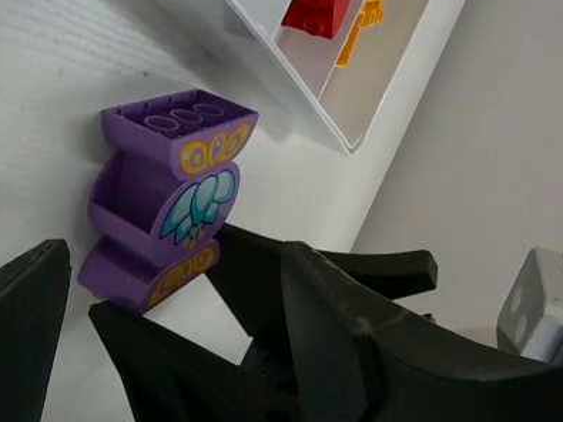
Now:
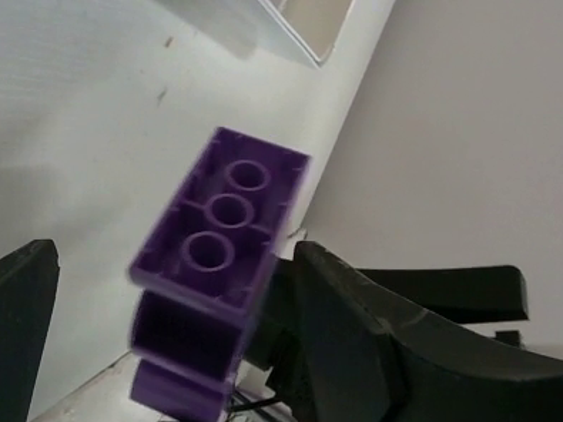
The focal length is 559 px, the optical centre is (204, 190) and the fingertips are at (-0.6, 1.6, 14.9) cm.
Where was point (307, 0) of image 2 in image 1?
[342, 92]
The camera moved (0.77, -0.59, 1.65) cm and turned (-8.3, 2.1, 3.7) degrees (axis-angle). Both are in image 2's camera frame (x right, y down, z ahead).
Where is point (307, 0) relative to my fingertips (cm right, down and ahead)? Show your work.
Same point in image 1: (342, 92)
Lens distortion: small
Corrected for the turn = (342, 92) rotated by (8.3, -2.1, -3.7) degrees = (316, -1)
Shift in x = 316 - 307 = 9 px, too small to triangulate
Estimated depth ~ 34.3 cm
Right of the camera = (x - centre x) * depth / focal length = (307 - 204) * 34.3 / 559 = 6.3 cm
Down from the camera = (y - centre y) * depth / focal length = (0 - 190) * 34.3 / 559 = -11.7 cm
From the fingertips = (right, down, depth) - fingertips = (6.3, -11.7, 34.3) - (-0.6, 1.6, 14.9) = (6.9, -13.3, 19.4) cm
Between the fingers? no
